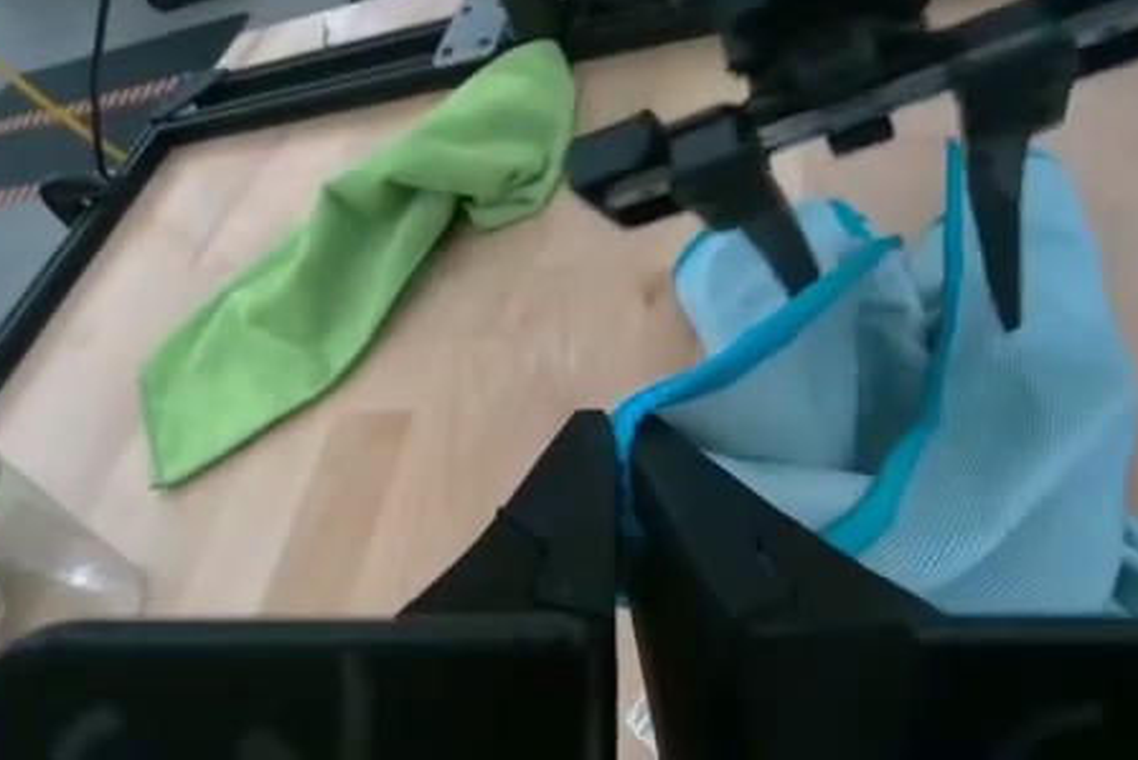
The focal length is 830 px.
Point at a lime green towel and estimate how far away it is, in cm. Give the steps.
Pixel: (270, 341)
Opposite edges: (149, 436), (572, 79)
Apparent size = √((572 - 149)² + (436 - 79)²) = 554 px
True size ≈ 33.5 cm
Depth = focal length × true size / apparent size = 830 × 33.5 / 554 = 50.2 cm
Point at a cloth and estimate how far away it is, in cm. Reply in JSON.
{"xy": [1004, 420], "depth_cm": 25.6}
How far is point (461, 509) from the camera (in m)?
0.37
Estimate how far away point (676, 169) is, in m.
0.26
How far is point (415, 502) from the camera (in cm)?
37.8
